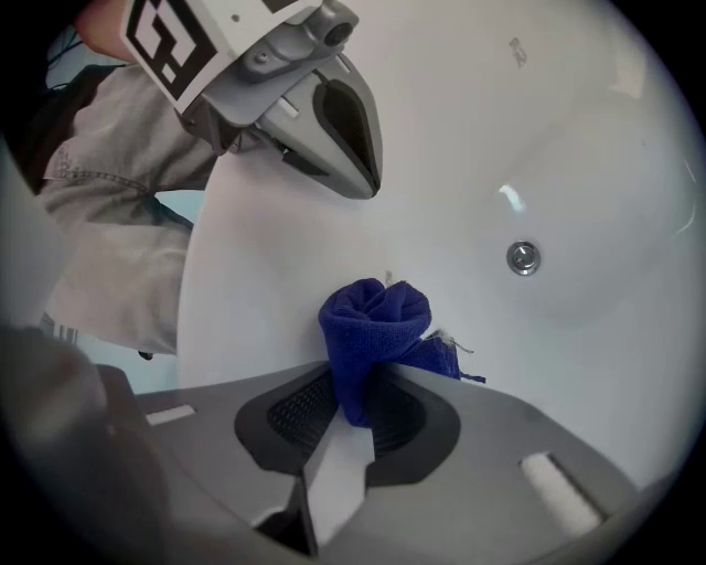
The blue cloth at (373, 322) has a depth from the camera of 8.7 centimeters.
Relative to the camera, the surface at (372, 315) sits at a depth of 9.8 centimeters.
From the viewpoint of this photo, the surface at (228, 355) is 13.3 centimeters away.
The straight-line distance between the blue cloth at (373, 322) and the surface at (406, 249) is 13.4 centimeters.
